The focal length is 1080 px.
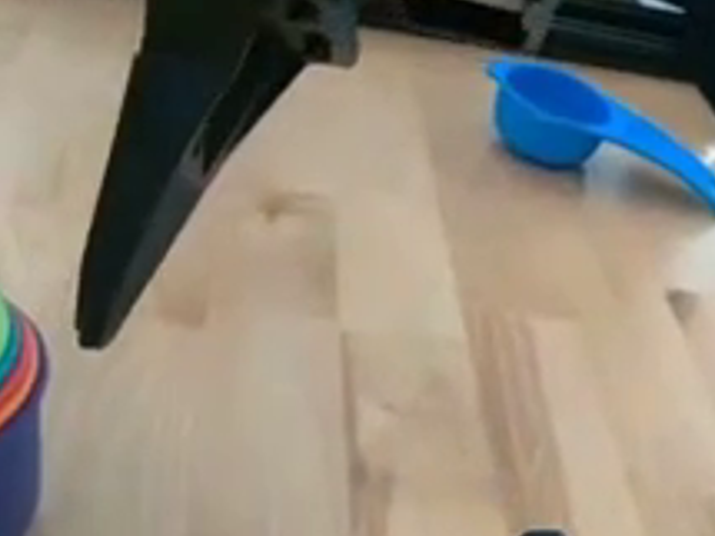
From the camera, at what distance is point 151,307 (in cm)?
40.1

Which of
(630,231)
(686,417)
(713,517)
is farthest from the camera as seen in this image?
(630,231)

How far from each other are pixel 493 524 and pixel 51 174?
0.240 m

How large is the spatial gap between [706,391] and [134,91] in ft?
0.893

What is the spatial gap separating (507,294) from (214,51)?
0.843 feet

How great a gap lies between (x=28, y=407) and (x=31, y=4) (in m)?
0.373

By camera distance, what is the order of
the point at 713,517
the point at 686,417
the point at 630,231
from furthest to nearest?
the point at 630,231
the point at 686,417
the point at 713,517

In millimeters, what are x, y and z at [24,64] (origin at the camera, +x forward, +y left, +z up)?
(544, 145, 89)

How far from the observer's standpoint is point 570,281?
45.8 centimetres

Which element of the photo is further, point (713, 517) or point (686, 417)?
point (686, 417)

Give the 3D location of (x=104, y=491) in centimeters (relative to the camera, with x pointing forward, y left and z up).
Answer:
(32.3, 7.0, -6.4)

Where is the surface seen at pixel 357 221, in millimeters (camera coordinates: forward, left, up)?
(471, -2, 19)

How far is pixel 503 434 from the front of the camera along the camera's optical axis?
0.365 meters

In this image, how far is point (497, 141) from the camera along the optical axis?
0.560 m

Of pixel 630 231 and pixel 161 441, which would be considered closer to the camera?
pixel 161 441

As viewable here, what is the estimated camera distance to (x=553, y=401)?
385 millimetres

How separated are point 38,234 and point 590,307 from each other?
212 mm

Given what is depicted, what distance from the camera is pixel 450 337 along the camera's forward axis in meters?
0.409

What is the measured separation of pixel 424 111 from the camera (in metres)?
0.576

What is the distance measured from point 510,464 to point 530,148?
9.04 inches

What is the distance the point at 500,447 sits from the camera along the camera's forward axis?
360mm

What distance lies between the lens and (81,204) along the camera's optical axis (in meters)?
0.452
